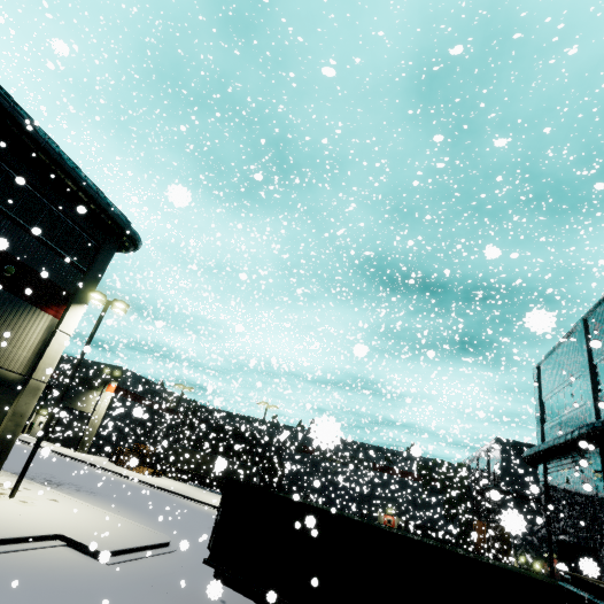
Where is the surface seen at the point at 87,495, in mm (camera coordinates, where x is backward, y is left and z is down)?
(-22438, 13410, 11949)

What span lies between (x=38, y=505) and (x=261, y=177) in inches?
722

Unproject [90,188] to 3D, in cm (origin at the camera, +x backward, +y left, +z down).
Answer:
(-1731, 1062, -566)

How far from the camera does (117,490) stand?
2705cm

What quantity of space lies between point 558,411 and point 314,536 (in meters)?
20.7

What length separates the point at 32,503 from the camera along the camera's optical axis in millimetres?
15981

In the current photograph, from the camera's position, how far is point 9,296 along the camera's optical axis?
1551 cm

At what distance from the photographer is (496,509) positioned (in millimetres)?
56223

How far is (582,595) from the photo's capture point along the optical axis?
3.41 meters

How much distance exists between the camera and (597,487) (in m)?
17.9

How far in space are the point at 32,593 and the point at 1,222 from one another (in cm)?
1366

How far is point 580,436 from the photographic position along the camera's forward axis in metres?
17.7

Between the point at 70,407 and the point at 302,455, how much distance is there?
114 feet

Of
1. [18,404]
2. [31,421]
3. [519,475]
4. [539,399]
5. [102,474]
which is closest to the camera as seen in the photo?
[18,404]

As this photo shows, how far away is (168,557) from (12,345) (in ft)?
37.7

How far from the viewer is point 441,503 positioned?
53251 millimetres

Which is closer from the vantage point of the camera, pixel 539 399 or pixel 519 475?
pixel 539 399

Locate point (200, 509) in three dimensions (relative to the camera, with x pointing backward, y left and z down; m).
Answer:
(-29.86, 8.37, 16.60)

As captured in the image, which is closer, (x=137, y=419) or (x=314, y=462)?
(x=137, y=419)

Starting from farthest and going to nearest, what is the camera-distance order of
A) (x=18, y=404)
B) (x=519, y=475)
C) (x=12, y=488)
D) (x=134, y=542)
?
(x=519, y=475) > (x=12, y=488) > (x=18, y=404) > (x=134, y=542)

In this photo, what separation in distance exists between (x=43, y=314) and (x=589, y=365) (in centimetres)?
2716

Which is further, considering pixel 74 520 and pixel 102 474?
pixel 102 474

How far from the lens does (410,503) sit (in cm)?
5395
